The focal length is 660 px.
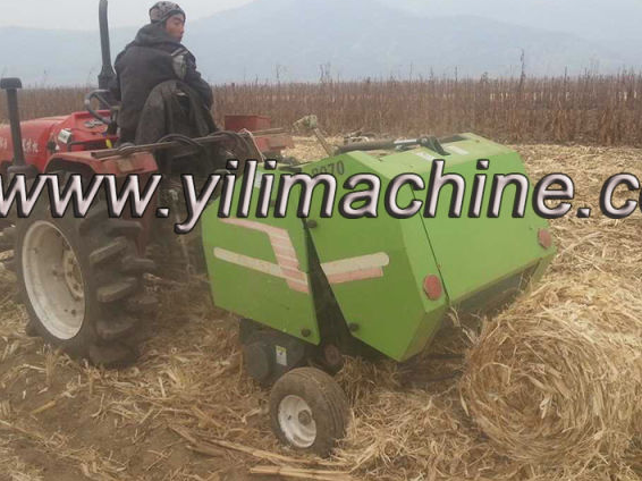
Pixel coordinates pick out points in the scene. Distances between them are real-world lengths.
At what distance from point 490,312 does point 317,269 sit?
0.99 metres

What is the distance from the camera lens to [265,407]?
3645 mm

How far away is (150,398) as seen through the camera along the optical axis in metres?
3.88

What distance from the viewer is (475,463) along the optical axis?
2954 millimetres

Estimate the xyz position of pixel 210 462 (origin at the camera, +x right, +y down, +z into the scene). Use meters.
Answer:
(-0.53, 1.07, 3.29)

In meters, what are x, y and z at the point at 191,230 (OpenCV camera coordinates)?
(-0.80, -0.06, 4.19)

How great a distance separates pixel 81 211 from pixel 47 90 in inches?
1196

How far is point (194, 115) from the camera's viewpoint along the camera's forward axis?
4324mm

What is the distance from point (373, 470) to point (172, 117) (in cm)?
247

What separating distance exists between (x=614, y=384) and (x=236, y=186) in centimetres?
209

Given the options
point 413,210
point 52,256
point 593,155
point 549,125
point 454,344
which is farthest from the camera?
point 549,125

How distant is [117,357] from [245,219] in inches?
52.3

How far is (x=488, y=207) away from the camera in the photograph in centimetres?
337

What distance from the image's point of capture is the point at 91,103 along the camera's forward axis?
507cm

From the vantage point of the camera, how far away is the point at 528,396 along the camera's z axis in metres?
2.84

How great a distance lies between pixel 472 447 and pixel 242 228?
1.58 m

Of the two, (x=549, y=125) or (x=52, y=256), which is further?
(x=549, y=125)

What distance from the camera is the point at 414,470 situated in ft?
9.70

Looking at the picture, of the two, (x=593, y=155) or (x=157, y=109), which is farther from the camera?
(x=593, y=155)

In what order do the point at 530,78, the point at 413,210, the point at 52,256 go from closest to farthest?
the point at 413,210, the point at 52,256, the point at 530,78

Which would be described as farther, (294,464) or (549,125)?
(549,125)

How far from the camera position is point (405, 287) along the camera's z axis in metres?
2.91

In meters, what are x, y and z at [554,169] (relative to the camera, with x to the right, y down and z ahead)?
(2.83, -0.86, 7.88)
